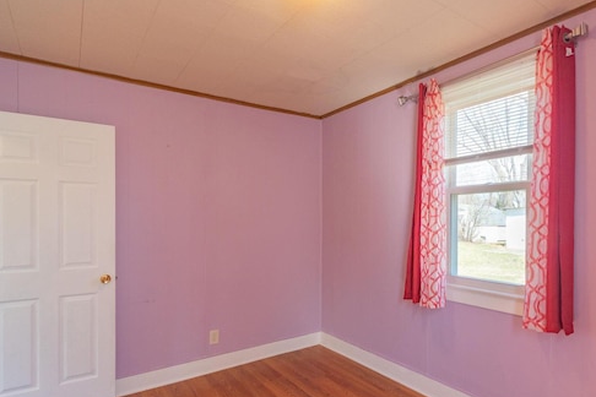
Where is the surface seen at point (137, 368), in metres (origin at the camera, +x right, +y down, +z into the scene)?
(-1.27, 1.37, 2.93)

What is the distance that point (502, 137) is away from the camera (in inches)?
88.1

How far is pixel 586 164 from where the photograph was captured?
5.90 ft

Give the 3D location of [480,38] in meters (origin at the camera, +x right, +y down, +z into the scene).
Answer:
(1.15, -1.00, 2.21)

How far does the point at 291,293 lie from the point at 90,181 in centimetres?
203

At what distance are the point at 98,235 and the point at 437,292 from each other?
2.49 meters

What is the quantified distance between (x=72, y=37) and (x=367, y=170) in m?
2.32

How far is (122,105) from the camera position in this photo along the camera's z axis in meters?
3.02

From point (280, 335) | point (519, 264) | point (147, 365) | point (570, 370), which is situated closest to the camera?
point (570, 370)

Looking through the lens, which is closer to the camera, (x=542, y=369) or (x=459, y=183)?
(x=542, y=369)

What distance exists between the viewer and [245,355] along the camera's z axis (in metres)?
3.38

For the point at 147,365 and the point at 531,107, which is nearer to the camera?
the point at 531,107

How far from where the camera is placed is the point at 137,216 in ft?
9.90

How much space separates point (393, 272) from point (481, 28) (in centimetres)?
190

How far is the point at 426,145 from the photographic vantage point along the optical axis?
257 centimetres

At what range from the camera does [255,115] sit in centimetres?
359

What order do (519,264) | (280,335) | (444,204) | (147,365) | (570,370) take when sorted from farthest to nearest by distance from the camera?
(280,335) > (147,365) > (444,204) > (519,264) > (570,370)

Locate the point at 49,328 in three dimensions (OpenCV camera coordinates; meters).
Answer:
(-1.68, 0.90, 2.56)

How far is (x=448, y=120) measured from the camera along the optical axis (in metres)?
2.59

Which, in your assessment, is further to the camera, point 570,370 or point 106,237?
point 106,237

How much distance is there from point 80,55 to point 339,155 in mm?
2217

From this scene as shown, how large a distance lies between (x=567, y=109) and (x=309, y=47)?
1.58 m

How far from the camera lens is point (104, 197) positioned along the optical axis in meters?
2.78
